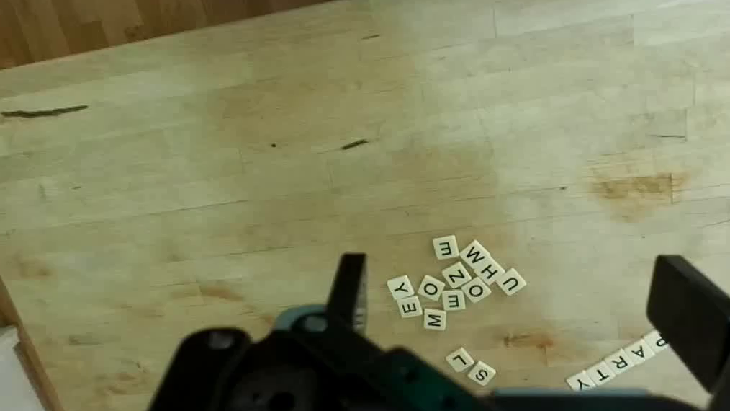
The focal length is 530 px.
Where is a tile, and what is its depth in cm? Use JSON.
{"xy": [458, 358], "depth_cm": 47.0}
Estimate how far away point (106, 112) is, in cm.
44.1
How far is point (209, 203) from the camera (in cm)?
45.6
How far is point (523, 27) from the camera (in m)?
0.37
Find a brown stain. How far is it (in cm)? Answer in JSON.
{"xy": [635, 194], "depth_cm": 39.9}
